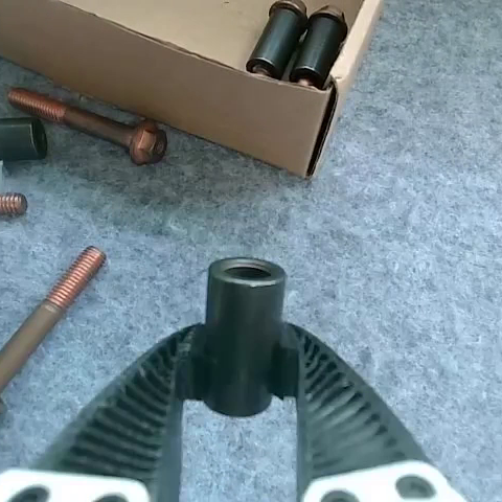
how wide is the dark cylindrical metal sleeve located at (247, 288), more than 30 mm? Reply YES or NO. NO
